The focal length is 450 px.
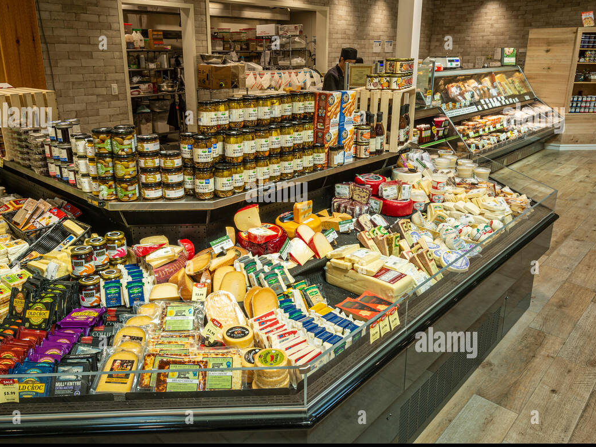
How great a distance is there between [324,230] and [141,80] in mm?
6112

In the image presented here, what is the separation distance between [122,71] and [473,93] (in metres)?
5.60

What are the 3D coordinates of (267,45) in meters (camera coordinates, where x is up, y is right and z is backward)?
(3.55, -0.62, -8.88)

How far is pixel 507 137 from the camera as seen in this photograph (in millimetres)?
7524

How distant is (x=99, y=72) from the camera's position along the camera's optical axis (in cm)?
652

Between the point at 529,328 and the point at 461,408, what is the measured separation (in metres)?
1.21

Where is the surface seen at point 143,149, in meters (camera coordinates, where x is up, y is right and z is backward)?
(0.38, -0.80, -2.27)

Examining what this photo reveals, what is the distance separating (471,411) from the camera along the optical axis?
2.69m

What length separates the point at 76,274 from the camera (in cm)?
229

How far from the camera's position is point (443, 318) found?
7.87ft

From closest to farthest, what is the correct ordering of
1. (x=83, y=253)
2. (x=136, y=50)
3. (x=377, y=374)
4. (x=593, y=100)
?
(x=377, y=374) → (x=83, y=253) → (x=136, y=50) → (x=593, y=100)

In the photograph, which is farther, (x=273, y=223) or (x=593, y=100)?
(x=593, y=100)

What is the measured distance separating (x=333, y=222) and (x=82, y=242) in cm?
162

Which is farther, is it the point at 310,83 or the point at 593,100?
the point at 593,100

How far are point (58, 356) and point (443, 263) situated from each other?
2.10 m

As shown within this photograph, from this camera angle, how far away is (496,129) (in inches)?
294

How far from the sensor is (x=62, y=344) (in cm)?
183

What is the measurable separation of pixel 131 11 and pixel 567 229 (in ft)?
25.9

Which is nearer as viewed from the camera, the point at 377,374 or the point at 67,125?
the point at 377,374

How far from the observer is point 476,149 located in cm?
667

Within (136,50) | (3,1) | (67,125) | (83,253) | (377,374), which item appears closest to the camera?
(377,374)

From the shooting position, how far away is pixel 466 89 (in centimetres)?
725

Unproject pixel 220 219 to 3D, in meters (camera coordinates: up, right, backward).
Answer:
(0.02, -0.47, -2.70)
